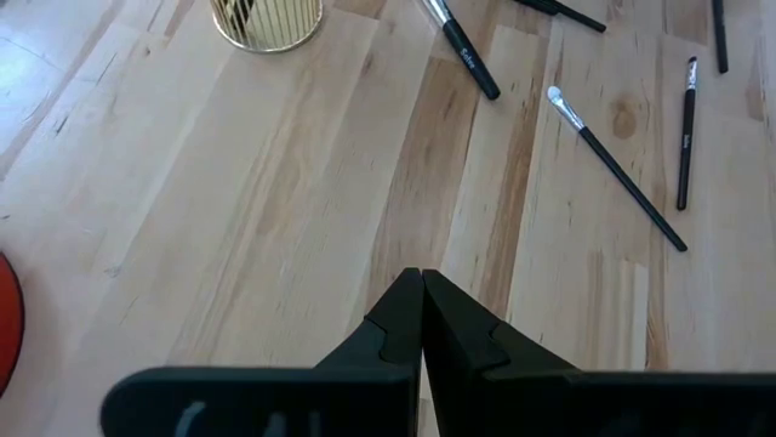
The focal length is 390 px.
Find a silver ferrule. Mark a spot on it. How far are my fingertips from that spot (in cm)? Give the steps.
Where the fingertips would meet: at (427, 290), depth ≈ 11.0 cm
Silver ferrule: at (561, 105), depth ≈ 28.6 cm
Ahead = object depth - fingertip depth = 28.6 - 11.0 = 17.6 cm
Right of the fingertips ≈ 11.5 cm
Down from the fingertips ≈ -10.5 cm
Total distance = √(ahead² + right² + down²) = √(17.6² + 11.5² + (-10.5)²) = 23.5 cm
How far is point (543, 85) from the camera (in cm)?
29.3
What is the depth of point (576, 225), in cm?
25.7
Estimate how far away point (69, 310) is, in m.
0.21
